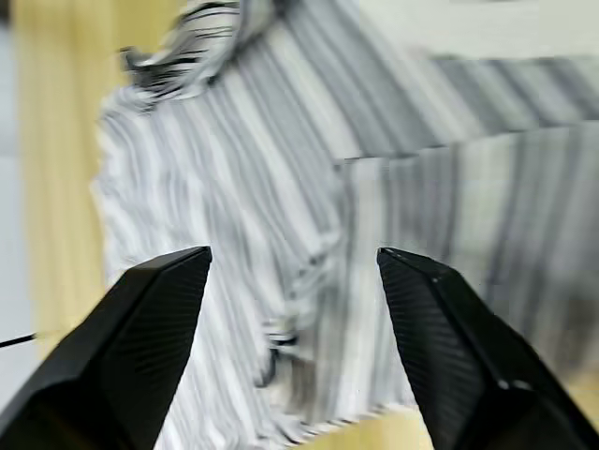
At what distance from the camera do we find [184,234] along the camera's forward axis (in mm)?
234

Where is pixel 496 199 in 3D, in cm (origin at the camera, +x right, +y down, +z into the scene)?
(6.8, -1.5, 10.0)

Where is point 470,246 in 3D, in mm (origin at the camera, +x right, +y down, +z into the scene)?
(62, 2, 105)

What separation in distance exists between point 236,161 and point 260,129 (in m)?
0.029

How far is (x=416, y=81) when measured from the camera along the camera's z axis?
0.116m

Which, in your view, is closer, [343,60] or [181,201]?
[343,60]

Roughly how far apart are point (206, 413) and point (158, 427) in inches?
7.23

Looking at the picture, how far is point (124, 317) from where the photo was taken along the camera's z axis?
5.6 cm

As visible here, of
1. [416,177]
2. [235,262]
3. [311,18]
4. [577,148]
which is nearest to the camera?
[577,148]

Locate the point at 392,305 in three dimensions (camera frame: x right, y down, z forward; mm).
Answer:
(29, 20, 91)

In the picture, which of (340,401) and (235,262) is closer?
(340,401)

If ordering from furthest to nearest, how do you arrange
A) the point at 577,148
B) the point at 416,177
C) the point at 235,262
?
the point at 235,262 → the point at 416,177 → the point at 577,148

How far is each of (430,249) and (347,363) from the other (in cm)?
6.7

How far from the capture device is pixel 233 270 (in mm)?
197

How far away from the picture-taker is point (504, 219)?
9.9 centimetres

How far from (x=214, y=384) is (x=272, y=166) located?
0.166 metres

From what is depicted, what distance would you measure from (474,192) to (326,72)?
9.4 cm

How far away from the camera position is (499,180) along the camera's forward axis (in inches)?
3.90

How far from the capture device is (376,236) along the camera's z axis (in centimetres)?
12.6

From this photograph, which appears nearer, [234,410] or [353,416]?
[353,416]

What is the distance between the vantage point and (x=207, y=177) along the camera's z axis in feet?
0.702

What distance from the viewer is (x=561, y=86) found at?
0.288ft

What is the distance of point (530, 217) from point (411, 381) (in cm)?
6.8
